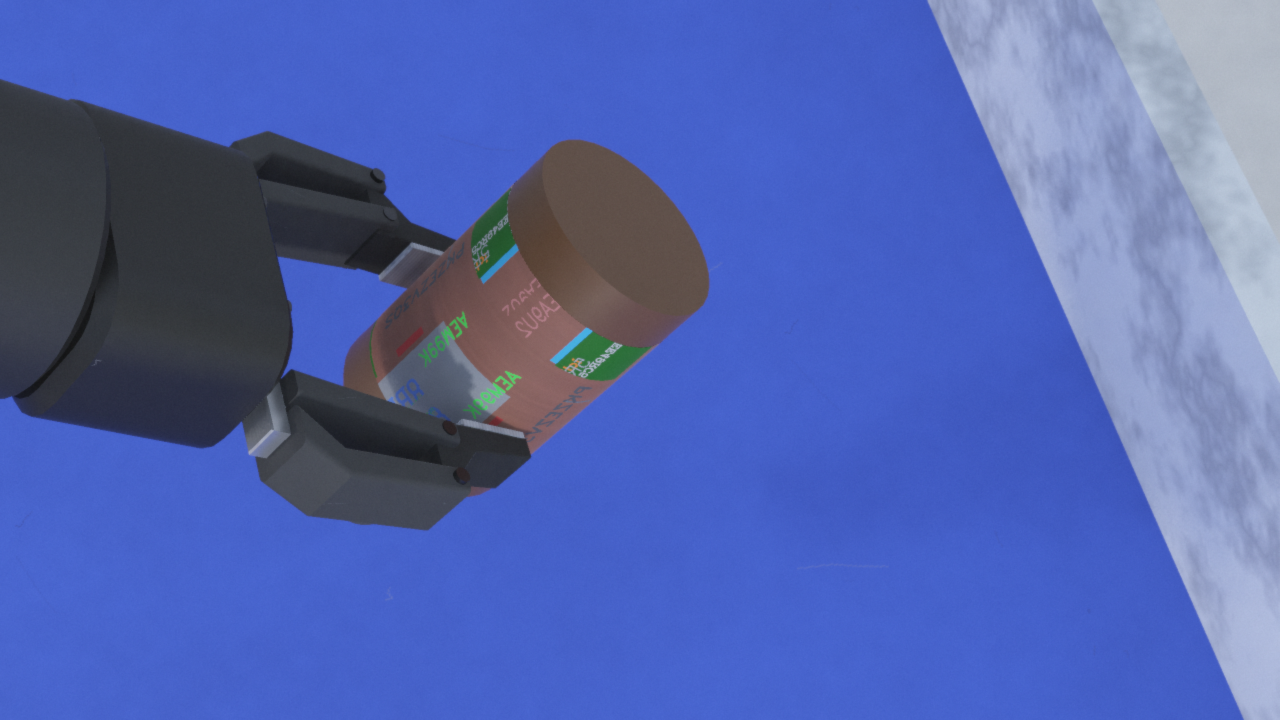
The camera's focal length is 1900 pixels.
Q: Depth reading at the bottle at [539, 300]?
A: About 50.1 centimetres from the camera.
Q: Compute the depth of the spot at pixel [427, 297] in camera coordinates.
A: The spot at pixel [427, 297] sits about 52.6 centimetres away.
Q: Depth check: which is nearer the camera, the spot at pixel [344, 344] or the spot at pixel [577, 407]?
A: The spot at pixel [577, 407] is the nearer one.
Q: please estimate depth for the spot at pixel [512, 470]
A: 53.0 centimetres or so.
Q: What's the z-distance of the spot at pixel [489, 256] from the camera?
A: 50.9 centimetres or so.
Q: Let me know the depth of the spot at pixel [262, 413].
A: Roughly 47.1 centimetres from the viewpoint.
